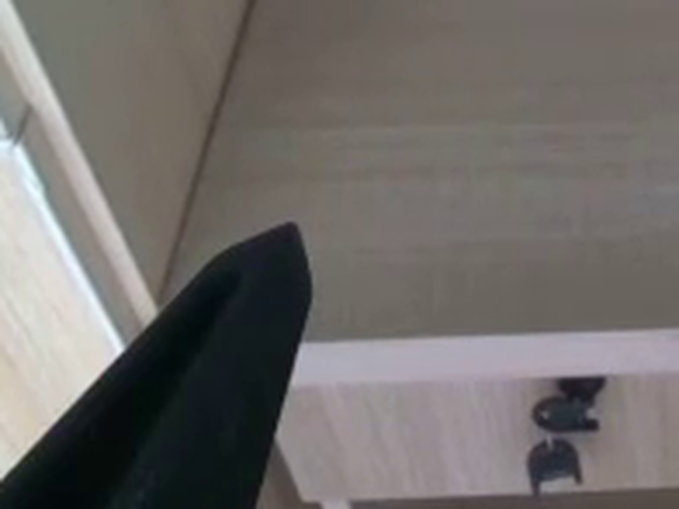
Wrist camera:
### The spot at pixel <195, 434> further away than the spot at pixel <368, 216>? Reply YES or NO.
NO.

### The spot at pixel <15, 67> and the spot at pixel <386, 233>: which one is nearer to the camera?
The spot at pixel <15, 67>.

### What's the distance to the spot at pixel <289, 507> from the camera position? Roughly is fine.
Roughly 0.63 m.

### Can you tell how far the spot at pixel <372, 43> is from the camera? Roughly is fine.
Roughly 0.60 m.

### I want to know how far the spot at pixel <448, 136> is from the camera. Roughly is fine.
Roughly 0.54 m.

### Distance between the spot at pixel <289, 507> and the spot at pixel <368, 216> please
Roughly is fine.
Roughly 0.20 m.

